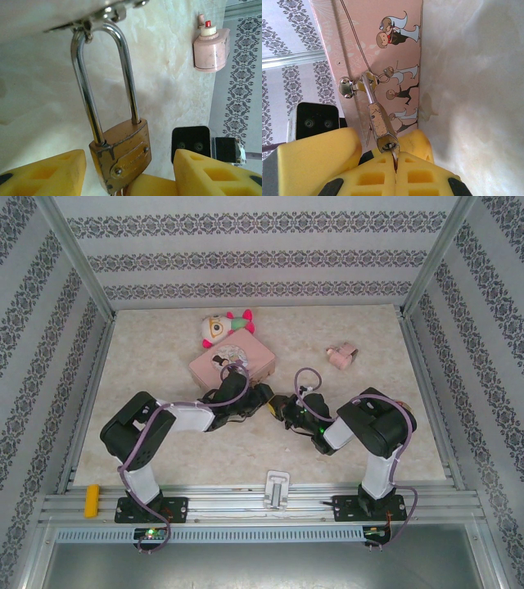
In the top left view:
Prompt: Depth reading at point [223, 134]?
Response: 57.0 cm

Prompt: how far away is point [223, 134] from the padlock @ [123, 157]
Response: 60.7 cm

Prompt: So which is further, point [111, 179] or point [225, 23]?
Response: point [225, 23]

